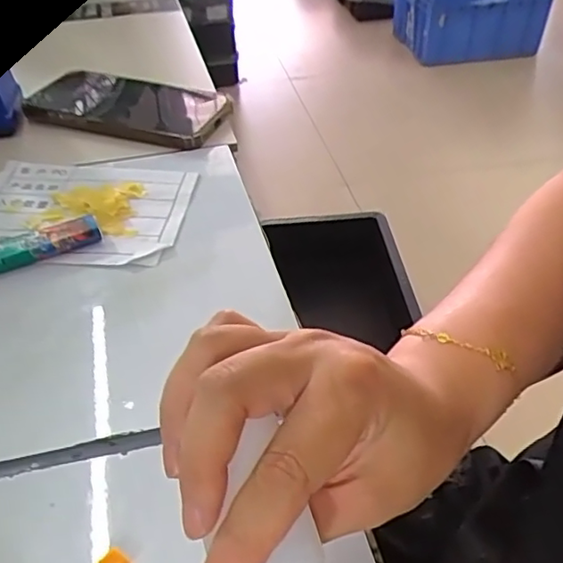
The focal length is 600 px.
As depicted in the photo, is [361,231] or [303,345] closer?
[303,345]

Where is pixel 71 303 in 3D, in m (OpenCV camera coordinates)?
(-0.118, 0.012, 0.340)

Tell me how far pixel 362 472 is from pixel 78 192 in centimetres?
30.2

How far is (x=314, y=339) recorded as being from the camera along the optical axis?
0.645 feet

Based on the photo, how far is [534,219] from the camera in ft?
1.041

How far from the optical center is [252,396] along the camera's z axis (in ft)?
0.574

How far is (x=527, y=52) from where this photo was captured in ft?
8.571

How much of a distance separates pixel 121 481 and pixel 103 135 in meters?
0.314

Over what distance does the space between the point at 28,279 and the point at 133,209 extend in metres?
0.084

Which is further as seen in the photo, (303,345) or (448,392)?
(448,392)

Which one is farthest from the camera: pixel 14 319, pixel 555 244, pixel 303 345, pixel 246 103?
pixel 246 103

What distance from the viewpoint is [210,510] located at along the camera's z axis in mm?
170

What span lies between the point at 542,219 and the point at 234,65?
94.21 inches

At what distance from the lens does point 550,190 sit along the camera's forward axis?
0.331m

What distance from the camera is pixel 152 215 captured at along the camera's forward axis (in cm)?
39.7

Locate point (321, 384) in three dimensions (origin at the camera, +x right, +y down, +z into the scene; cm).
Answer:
(1.2, 3.1, 18.0)

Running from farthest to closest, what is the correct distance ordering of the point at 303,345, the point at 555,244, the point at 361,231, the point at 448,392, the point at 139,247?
the point at 361,231 → the point at 139,247 → the point at 555,244 → the point at 448,392 → the point at 303,345

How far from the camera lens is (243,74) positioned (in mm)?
2539

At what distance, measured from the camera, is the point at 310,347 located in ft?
0.625

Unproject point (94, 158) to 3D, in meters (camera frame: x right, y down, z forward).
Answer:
(-0.143, -0.094, 0.462)

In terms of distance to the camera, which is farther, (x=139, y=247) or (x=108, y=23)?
(x=108, y=23)

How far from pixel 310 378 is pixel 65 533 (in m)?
0.128

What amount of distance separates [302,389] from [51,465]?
137 millimetres
